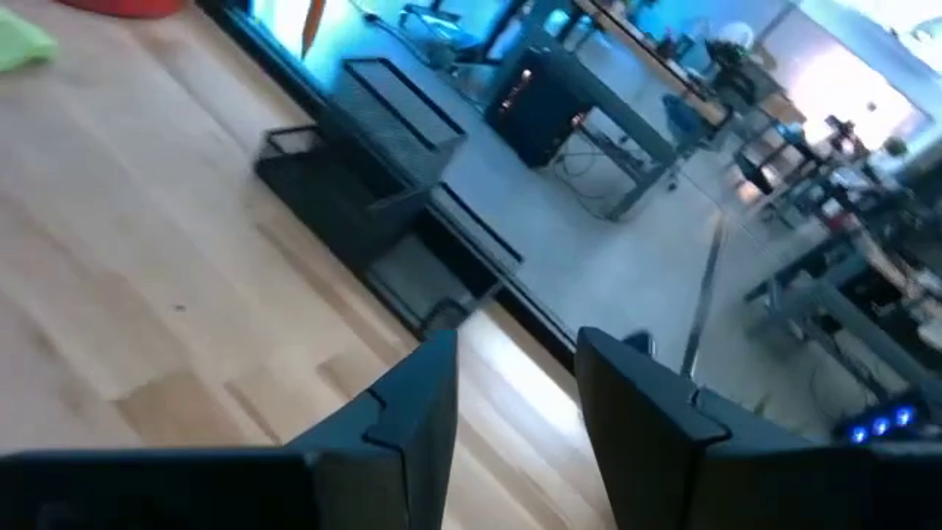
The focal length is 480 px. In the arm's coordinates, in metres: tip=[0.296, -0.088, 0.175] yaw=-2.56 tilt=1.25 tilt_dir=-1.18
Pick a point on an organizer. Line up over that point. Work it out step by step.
Organizer: at (368, 162)
Spot straight below the gripper: below the picture
Offset right in the picture ≈ -0.032 m
Offset up in the picture ≈ 0.286 m
Picture right, in the arm's axes = (cos(yaw), sin(yaw)) = (cos(-2.56), sin(-2.56)) = (-0.836, -0.549)
Picture up, in the arm's axes = (-sin(yaw), cos(yaw)) = (0.549, -0.836)
Move = offset right × picture right + offset up × picture up = -0.032 × (-0.836, -0.549) + 0.286 × (0.549, -0.836) = (0.184, -0.222) m
New position = tip + move = (0.296, -0.088) + (0.184, -0.222) = (0.480, -0.310) m
Length of the move = √(0.184² + (-0.222)²) = 0.288 m
Lined up already (within 0.02 m)? 0.288 ≥ 0.02, so no
